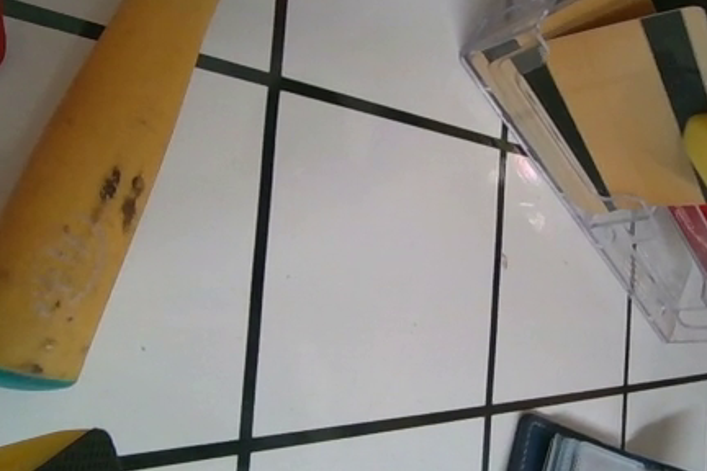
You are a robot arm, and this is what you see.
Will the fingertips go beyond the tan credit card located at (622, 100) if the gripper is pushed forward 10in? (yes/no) Yes
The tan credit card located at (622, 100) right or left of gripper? Right
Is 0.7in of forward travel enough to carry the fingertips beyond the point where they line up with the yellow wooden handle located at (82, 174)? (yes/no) No
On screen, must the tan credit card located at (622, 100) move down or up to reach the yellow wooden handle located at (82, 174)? Down
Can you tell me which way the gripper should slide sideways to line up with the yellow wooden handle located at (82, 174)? Left
